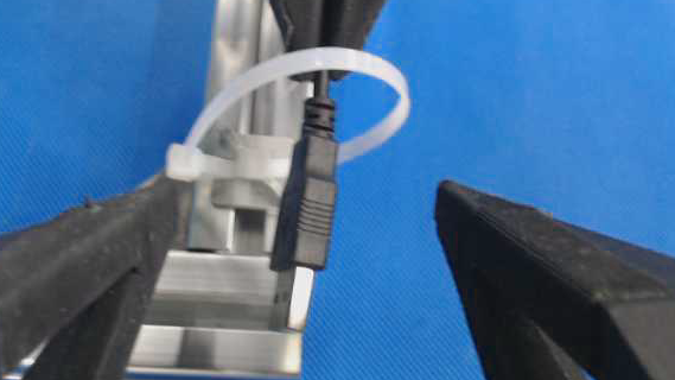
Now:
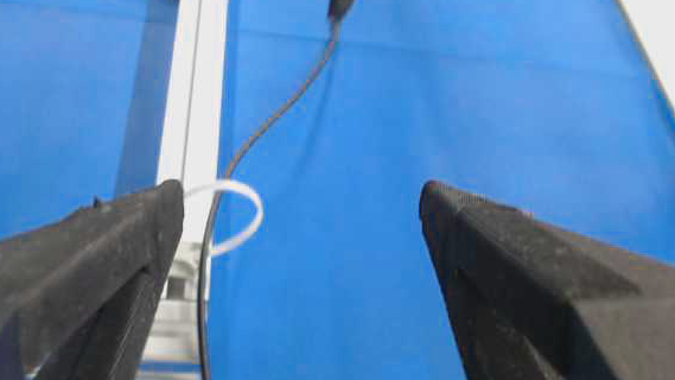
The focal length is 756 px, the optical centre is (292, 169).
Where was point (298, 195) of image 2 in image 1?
[459, 28]
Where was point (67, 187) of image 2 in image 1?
[77, 27]
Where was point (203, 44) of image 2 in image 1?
out of view
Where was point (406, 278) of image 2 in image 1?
[650, 177]
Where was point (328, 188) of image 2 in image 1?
[509, 13]
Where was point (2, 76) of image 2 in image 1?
out of view
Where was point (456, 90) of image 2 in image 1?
out of view
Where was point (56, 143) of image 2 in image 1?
out of view
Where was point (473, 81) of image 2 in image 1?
out of view
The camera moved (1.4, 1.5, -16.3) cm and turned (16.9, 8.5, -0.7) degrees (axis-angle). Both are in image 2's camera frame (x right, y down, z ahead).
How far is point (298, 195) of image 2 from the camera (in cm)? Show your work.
In image 1: (459, 28)
Lens distortion: small
Without the rotation = (459, 28) rotated by (-16.9, -8.5, 0.7) degrees = (343, 255)
Parallax in y = 255 − 195 = 60 px
Pixels from centre = 255 − 169 = 86 px
Depth = (focal length × move down − pixels from centre × move ahead) ÷ parallax = (756 × 1.5 − 86 × (-16.3)) ÷ 60 = (1134 − (-1401.8)) ÷ 60 = 2535.8 ÷ 60 = 42.3 cm
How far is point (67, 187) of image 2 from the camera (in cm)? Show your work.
In image 1: (77, 27)
Lens distortion: small
Without the rotation = (77, 27) rotated by (-16.9, -8.5, 0.7) degrees = (-47, 247)
Parallax in x = -47 − 67 = -114 px
Pixels from centre = -47 − 292 = -339 px
Depth = (focal length × move right − pixels from centre × move ahead) ÷ parallax = (756 × 1.4 − (-339) × (-16.3)) ÷ (-114) = (1058.4 − 5525.7) ÷ (-114) = -4467.3 ÷ (-114) = 39.2 cm
